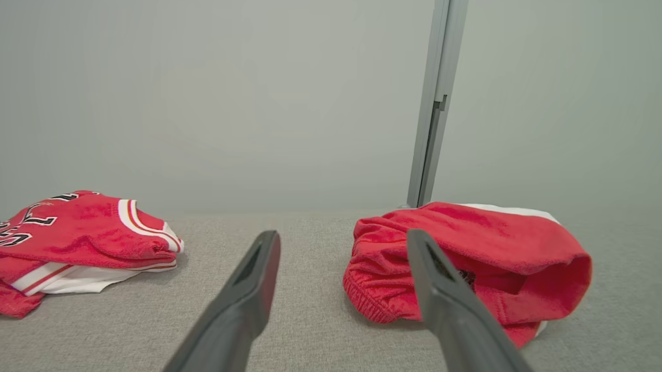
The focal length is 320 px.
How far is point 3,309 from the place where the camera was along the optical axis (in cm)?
26.6

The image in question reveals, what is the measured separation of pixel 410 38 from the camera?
63.5 cm

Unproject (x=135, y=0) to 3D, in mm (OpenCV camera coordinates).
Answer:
(-339, -322, 573)

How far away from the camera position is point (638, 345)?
0.23 meters

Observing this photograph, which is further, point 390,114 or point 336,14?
point 390,114

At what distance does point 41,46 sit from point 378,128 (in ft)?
2.13

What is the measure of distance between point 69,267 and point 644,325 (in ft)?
1.68

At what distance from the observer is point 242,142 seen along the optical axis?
69.2 cm

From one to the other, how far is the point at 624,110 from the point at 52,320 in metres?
1.07

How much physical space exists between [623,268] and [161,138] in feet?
2.55

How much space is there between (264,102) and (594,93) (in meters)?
0.74

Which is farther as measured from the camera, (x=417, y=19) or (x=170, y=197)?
(x=170, y=197)

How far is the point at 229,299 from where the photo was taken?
7.5 cm

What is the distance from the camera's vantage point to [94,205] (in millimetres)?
357

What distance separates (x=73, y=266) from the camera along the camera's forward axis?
0.30m

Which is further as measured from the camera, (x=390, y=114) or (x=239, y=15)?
(x=390, y=114)

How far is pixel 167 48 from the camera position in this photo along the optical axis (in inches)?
23.98

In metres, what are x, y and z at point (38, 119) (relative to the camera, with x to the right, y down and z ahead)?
(-0.570, -0.130, 0.641)

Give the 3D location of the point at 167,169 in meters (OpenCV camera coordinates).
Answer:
(-0.345, -0.036, 0.702)

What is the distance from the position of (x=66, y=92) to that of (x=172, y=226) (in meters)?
0.43

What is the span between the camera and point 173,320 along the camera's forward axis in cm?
26.2
